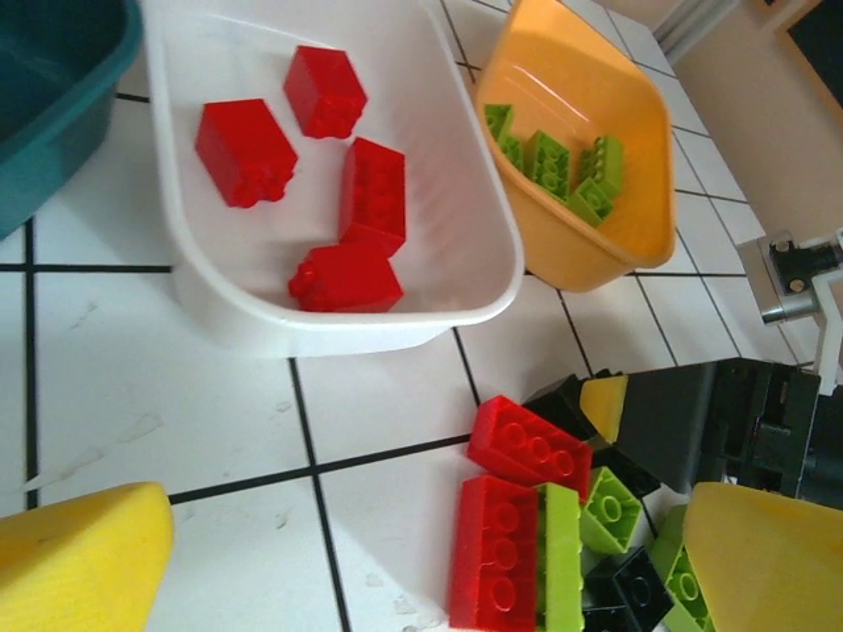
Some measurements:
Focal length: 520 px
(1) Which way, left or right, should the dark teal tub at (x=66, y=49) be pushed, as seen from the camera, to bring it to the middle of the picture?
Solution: right
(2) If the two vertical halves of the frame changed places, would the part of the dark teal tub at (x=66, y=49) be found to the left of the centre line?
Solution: no
